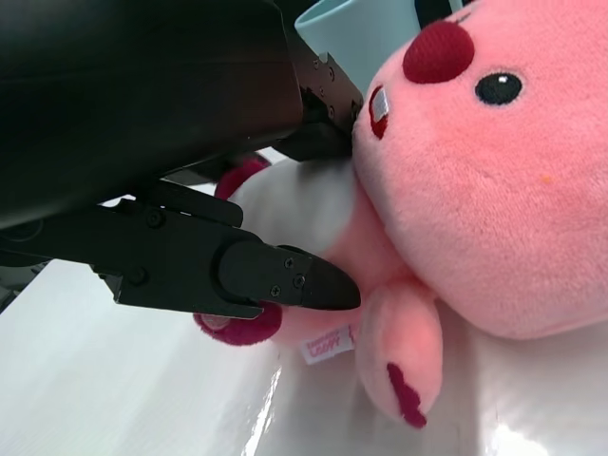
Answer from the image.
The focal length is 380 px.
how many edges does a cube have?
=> a cube has twelve edges.
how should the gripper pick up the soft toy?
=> gently, around its body
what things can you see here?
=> a pink plush toy, a light blue cup, a black gripper and a white table
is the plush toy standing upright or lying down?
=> it's lying down on the table.
Check whether the doll at [455, 191] lies at a greater depth than the point at [407, 31]. Answer yes or no.
=> No
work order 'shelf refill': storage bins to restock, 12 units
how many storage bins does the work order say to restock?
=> it says to restock 12 units.
